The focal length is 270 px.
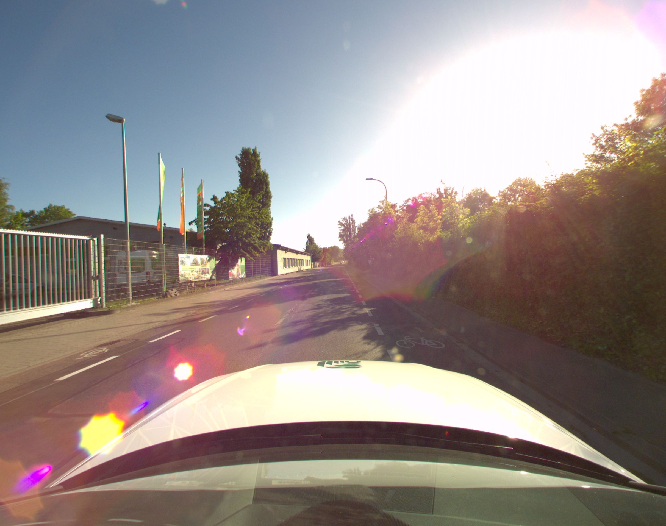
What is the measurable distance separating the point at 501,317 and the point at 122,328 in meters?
9.77

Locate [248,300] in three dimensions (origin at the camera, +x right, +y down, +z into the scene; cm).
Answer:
(-371, 161, 1172)

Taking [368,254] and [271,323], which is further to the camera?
[368,254]

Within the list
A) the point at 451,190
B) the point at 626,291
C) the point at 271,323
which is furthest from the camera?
the point at 451,190

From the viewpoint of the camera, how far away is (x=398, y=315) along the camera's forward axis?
7388 millimetres

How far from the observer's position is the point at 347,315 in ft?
24.7

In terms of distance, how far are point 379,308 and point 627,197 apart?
19.6ft

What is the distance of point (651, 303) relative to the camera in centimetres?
360

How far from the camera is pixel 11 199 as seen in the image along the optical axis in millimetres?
44010

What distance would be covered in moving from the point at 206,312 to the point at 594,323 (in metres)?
10.1

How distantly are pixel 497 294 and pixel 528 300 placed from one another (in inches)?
47.1

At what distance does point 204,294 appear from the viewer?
14.3 meters

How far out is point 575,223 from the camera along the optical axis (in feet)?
15.4

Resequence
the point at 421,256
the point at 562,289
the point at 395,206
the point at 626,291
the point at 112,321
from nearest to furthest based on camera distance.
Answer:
the point at 626,291, the point at 562,289, the point at 112,321, the point at 421,256, the point at 395,206

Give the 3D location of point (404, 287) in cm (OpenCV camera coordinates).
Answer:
(375, 129, 1399)

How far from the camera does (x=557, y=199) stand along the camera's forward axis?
4921 mm

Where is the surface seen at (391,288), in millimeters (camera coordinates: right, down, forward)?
(3039, 1326, 13932)

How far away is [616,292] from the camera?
400 cm

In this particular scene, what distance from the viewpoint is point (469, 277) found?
8.42m

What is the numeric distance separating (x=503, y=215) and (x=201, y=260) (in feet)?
50.4

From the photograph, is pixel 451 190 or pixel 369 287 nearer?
pixel 451 190

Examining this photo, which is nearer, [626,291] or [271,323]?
[626,291]

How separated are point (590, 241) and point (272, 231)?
27799 mm
